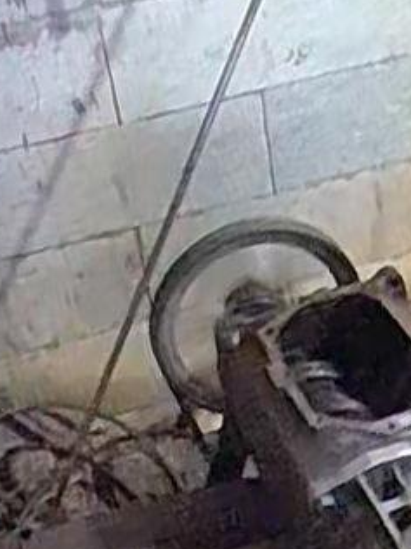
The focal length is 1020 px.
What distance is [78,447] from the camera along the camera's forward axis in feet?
6.246

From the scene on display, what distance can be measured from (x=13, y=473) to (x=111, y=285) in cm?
41.8

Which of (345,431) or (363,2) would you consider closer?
(345,431)

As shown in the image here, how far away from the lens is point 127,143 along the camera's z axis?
5.488 feet

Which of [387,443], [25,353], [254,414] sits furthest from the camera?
[25,353]

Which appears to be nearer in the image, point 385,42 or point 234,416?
point 234,416

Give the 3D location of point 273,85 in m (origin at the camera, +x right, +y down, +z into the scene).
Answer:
(0.110, -0.307, 1.661)

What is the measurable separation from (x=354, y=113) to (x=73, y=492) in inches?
33.91

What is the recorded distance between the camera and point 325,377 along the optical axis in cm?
92.8

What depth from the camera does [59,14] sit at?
1.499m

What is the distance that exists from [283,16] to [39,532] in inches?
39.72

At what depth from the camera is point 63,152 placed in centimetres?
164.5

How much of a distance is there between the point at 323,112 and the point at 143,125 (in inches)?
12.17

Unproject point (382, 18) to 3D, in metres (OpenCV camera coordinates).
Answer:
(0.286, -0.414, 1.650)

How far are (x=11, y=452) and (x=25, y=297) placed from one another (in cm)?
31.6

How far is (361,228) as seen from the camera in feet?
6.161

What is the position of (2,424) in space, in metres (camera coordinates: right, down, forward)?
(-0.380, 0.281, 1.892)

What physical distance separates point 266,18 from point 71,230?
48.2 cm

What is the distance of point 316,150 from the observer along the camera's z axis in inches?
69.43

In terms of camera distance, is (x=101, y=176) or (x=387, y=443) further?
(x=101, y=176)

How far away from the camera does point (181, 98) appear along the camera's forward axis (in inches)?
64.94

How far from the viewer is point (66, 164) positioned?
1.657 m

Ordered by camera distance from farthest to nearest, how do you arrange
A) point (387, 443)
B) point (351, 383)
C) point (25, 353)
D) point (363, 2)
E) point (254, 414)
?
point (25, 353)
point (363, 2)
point (254, 414)
point (351, 383)
point (387, 443)
